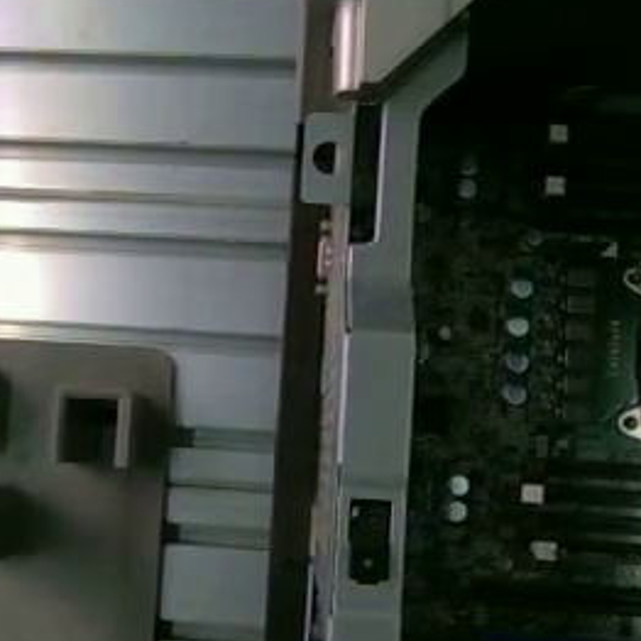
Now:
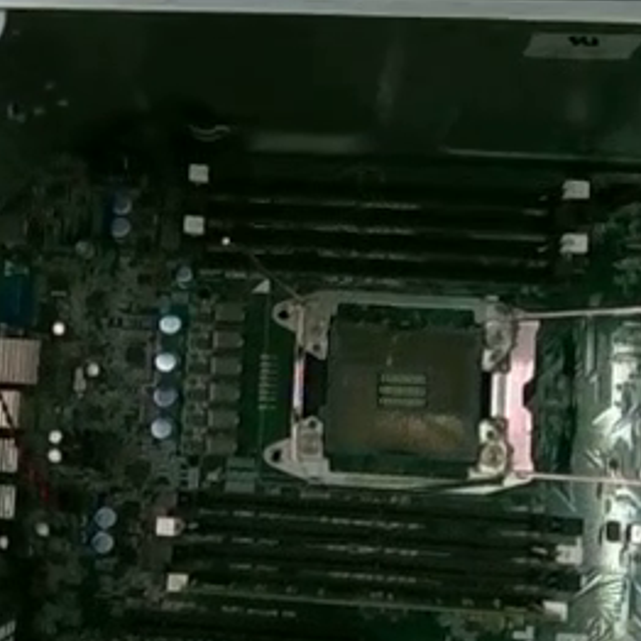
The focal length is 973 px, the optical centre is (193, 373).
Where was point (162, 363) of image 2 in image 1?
[515, 328]
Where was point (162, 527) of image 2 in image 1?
[529, 494]
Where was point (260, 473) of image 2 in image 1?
[612, 441]
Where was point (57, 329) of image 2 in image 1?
hidden
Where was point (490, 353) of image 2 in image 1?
out of view
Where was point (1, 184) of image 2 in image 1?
hidden
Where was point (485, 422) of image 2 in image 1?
out of view
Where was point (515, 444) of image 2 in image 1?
out of view
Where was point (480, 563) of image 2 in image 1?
out of view
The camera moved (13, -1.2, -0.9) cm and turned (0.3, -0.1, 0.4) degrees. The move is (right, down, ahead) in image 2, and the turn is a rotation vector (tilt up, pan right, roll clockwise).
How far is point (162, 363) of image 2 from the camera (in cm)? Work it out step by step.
Same point in image 1: (515, 328)
Lens distortion: small
With the camera's turn undone = (515, 328) rotated by (-0.3, 0.1, -0.4) degrees = (517, 331)
Shift in x = 517 - 162 = 355 px
Pixels from centre = 517 - 193 = 324 px
Depth = (focal length × move right - pixels from centre × move ahead) / shift = (973 × 13 - 324 × (-0.9)) / 355 = (12649 - (-291.6)) / 355 = 12940.6 / 355 = 36.5 cm
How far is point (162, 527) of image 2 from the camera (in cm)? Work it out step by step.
Same point in image 1: (529, 494)
Lens distortion: small
With the camera's turn undone = (529, 494) rotated by (-0.3, 0.1, -0.4) degrees = (532, 497)
Shift in x = 532 - 162 = 370 px
Pixels from centre = 532 - 193 = 339 px
Depth = (focal length × move right - pixels from centre × move ahead) / shift = (973 × 13 - 339 × (-0.9)) / 370 = (12649 - (-305.1)) / 370 = 12954.1 / 370 = 35.0 cm
